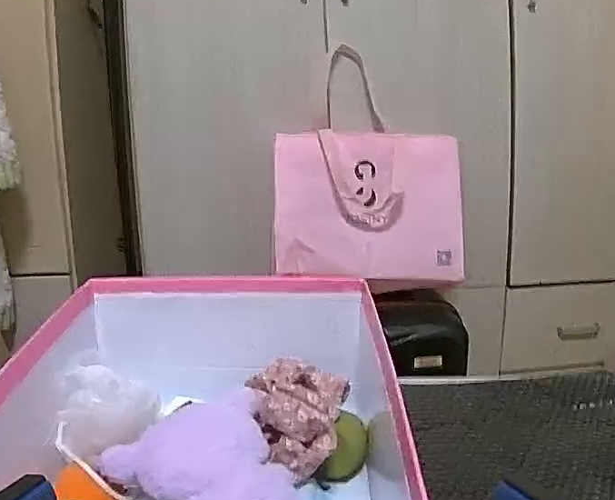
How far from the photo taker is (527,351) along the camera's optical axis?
134.0 centimetres

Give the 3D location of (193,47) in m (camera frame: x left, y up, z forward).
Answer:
(0.193, 0.354, 1.133)

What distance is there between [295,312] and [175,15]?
81.2 cm

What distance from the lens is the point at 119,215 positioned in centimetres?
148.6

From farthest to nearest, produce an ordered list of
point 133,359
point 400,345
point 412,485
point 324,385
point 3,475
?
point 400,345, point 133,359, point 324,385, point 3,475, point 412,485

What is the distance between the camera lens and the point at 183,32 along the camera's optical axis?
1.12 meters

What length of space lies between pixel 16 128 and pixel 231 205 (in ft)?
1.51

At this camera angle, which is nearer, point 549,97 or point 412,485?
point 412,485

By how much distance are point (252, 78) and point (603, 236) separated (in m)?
0.76

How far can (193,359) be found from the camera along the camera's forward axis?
0.49 m

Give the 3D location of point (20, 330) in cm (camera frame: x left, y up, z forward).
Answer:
(60.4, -16.1, 133.5)

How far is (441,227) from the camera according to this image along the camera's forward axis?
110.4cm

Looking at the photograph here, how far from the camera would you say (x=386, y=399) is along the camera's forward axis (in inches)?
12.76

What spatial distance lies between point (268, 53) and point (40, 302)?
2.230 ft

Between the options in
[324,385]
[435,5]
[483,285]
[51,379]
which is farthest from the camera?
[483,285]

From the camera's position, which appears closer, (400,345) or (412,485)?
(412,485)

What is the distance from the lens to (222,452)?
341 millimetres

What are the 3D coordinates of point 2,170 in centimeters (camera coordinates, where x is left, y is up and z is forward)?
(53.6, 15.1, 111.4)

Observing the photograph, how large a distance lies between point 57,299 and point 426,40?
2.881ft

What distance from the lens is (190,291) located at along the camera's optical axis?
1.558 ft

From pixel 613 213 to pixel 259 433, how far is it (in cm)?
113.5

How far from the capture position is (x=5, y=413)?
31.4 centimetres

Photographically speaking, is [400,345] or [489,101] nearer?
[400,345]
